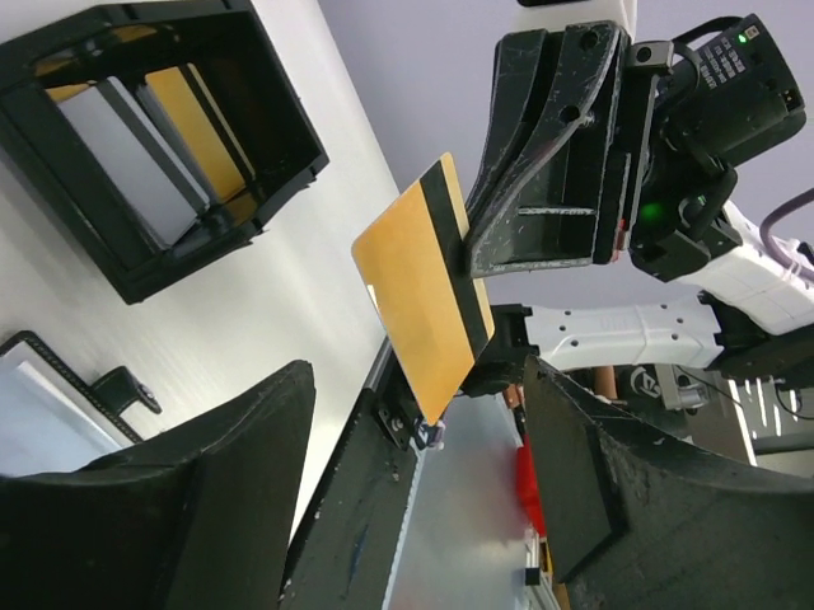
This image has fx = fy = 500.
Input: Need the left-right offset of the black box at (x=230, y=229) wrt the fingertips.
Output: 10.0 centimetres to the left
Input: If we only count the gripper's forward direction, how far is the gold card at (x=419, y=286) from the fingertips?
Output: 2.5 centimetres
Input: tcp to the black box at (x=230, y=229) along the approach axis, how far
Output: 11.9 centimetres
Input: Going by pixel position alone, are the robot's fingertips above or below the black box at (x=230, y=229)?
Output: below
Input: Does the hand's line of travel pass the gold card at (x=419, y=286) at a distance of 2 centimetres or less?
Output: yes
